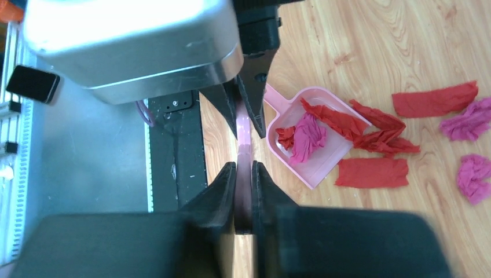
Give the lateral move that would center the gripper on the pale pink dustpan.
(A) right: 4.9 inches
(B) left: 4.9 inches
(A)
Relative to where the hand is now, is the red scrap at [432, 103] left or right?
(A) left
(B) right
(B)
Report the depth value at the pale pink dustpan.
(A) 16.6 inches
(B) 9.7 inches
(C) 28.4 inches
(A)
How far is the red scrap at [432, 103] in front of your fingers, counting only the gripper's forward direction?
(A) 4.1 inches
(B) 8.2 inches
(B)
